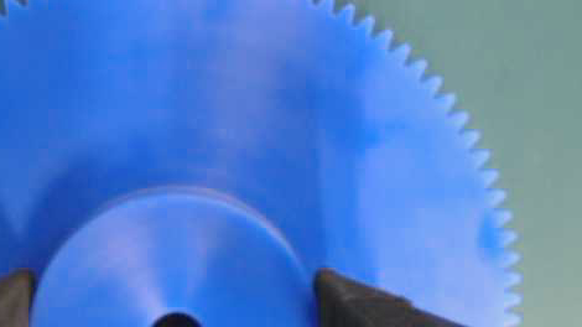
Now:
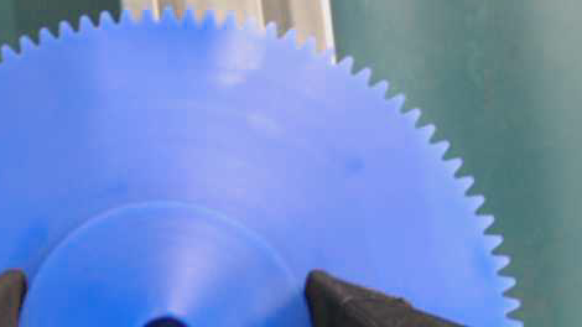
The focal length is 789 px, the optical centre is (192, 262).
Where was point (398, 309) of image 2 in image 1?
on the gripper
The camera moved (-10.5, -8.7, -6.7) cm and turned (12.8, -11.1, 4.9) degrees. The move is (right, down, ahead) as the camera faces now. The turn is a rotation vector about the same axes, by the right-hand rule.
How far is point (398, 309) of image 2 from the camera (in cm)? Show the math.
Same point in image 1: it moves with the camera, so can't triangulate
Depth by eye ~ 12.6 cm
